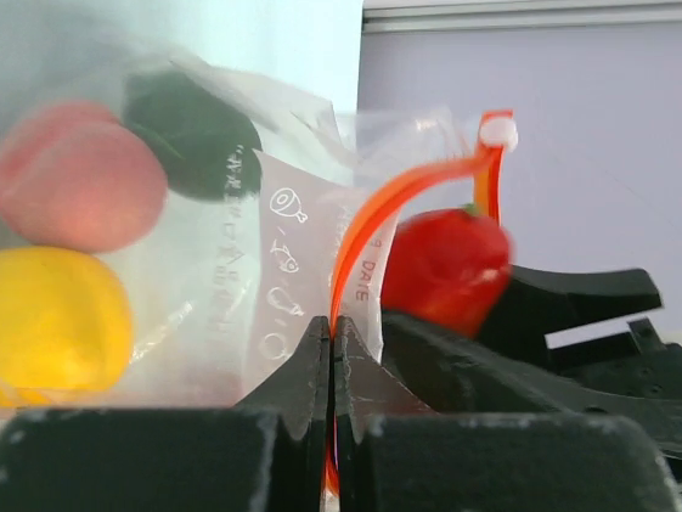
(1) quick q: the spot at pixel (664, 256) under 11 inches from the cam? Return a boolean.
Solution: false
(2) i need the depth for the spot at pixel (130, 61)
(in inches) Use a full sentence.
Solution: The depth at the spot at pixel (130, 61) is 11.2 inches.
(3) Does the spot at pixel (332, 35) lie farther from the camera than the spot at pixel (416, 17)? Return a boolean.
Solution: false
(4) quick q: the spot at pixel (552, 310) farther from cam than the spot at pixel (602, 10)? Return a boolean.
Solution: false
